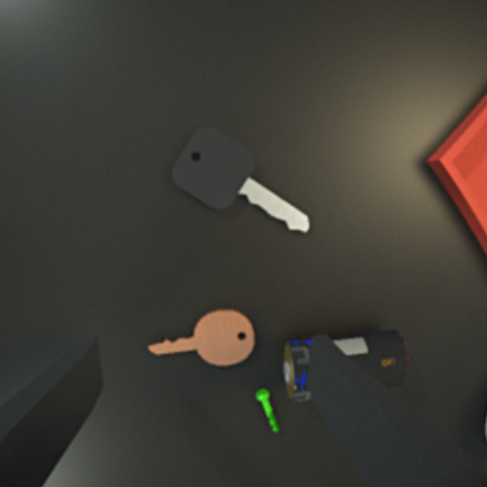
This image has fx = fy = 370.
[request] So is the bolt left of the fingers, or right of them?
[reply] right
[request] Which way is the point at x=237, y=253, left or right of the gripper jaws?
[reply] right
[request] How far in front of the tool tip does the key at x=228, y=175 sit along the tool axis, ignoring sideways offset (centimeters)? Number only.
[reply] 2.8
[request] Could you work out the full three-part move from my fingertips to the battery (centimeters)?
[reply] right by 6.4, up by 0.1, forward by 0.6
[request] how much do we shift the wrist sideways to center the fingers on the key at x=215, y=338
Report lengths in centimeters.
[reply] right by 0.5
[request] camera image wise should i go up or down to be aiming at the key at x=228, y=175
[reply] up
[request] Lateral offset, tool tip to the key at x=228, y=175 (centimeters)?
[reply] right by 0.9
